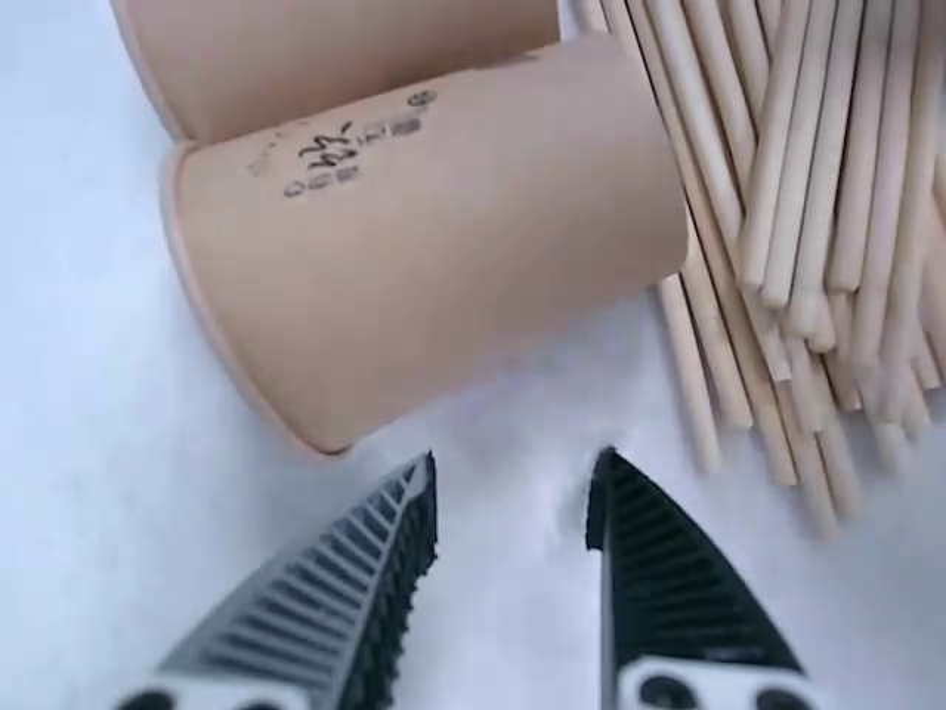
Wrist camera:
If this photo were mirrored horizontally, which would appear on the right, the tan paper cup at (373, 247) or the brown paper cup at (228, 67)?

the brown paper cup

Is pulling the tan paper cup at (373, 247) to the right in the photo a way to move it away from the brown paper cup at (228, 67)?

yes

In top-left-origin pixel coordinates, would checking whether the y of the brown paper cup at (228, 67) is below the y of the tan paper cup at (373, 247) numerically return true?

yes

